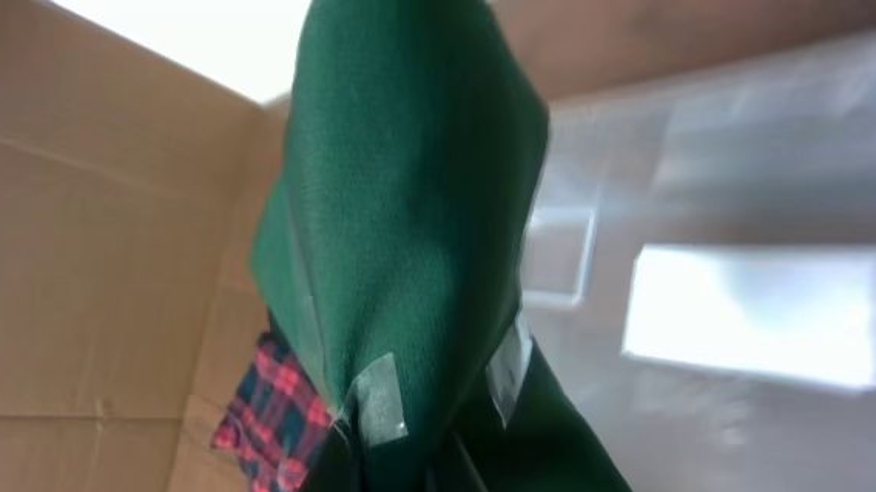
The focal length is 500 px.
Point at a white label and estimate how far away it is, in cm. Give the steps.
Location: (754, 315)
Edge pixels: (757, 249), (757, 375)
Apparent size = 375 - 249 = 126 px
Real size: about 7.3 cm
Depth = focal length * real size / apparent size = 500 * 7.3 / 126 = 29.0 cm
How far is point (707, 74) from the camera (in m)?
0.335
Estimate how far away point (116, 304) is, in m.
0.806
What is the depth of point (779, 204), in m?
0.286
